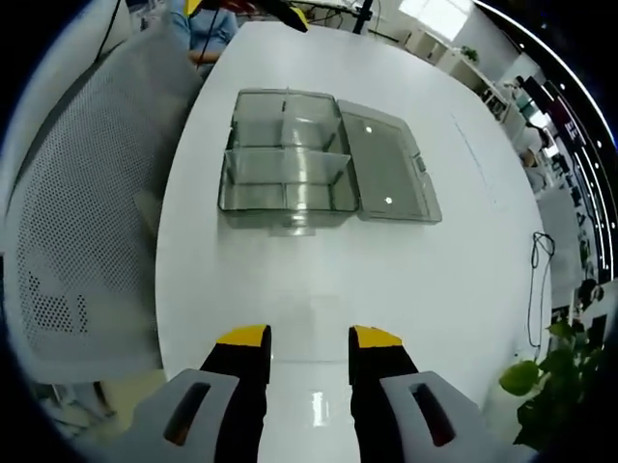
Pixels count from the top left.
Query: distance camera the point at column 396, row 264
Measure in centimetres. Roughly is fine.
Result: Roughly 21 centimetres from the viewpoint.
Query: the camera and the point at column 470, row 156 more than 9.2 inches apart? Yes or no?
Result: Yes.
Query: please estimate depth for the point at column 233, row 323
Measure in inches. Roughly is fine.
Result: I'd estimate 6 inches.
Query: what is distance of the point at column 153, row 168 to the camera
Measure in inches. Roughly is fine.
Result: Somewhere near 8 inches.
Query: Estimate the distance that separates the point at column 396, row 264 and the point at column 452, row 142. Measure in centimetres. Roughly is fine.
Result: That's roughly 33 centimetres.
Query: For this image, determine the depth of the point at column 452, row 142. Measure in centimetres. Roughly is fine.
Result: Maybe 32 centimetres.
